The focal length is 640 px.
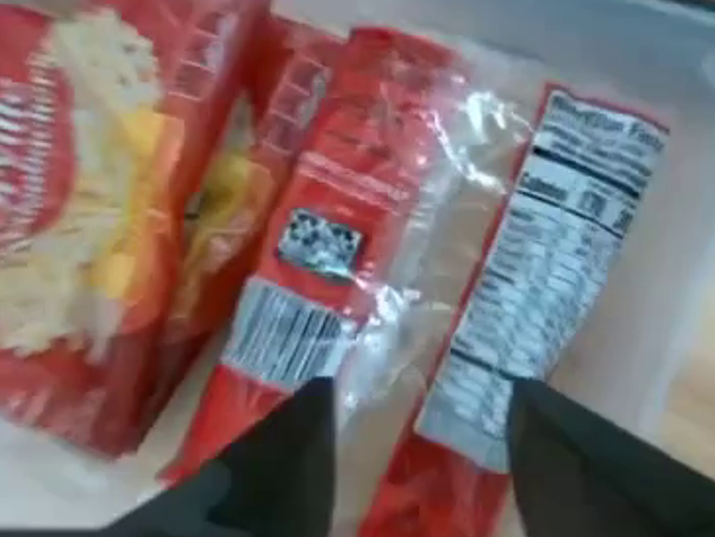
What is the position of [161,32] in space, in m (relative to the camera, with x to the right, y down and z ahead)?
(-0.062, -0.074, 0.202)

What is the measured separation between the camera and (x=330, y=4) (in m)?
0.229

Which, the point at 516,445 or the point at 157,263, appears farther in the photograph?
the point at 157,263

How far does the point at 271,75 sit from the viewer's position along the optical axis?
20.7 cm

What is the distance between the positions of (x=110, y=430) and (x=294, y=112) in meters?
0.114

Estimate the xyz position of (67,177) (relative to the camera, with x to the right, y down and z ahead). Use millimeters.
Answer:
(-93, -29, 205)

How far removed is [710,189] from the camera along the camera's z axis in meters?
0.213

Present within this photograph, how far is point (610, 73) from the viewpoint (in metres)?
0.221

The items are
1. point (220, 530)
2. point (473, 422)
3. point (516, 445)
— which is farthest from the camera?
point (473, 422)

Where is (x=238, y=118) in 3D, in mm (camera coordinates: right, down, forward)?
(-38, -48, 205)

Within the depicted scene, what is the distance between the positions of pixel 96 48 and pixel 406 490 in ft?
0.549

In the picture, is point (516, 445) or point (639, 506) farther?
point (516, 445)

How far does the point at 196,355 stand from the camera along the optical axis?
21.0cm

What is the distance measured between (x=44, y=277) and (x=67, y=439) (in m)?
0.052

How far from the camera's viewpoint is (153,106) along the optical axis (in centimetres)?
19.8

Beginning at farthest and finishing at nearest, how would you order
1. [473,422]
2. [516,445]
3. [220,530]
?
[473,422] → [516,445] → [220,530]

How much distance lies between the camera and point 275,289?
0.612ft

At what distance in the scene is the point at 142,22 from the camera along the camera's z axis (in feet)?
0.667

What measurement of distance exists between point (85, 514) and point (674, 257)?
0.221 m

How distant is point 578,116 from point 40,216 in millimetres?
167

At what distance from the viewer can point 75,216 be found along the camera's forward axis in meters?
0.203

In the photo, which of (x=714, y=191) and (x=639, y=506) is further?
(x=714, y=191)
